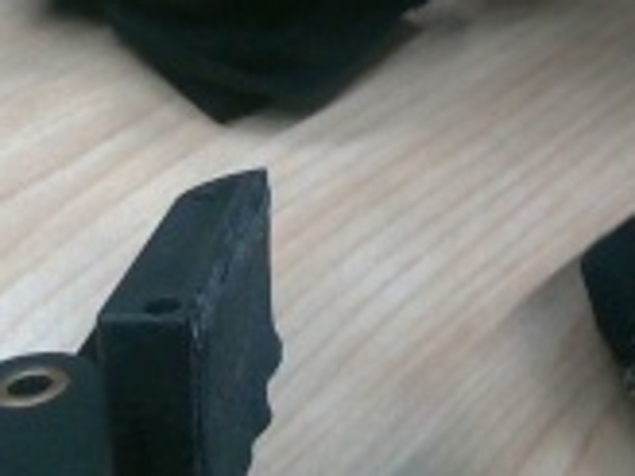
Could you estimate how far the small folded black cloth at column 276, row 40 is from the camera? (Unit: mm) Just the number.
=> 183
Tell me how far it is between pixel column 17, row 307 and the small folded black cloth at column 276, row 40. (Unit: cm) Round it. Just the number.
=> 8
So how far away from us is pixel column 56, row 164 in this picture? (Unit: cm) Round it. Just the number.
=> 18
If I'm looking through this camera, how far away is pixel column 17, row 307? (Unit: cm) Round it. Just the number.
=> 15
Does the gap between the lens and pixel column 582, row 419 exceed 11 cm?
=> Yes
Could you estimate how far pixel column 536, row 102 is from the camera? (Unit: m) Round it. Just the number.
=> 0.19
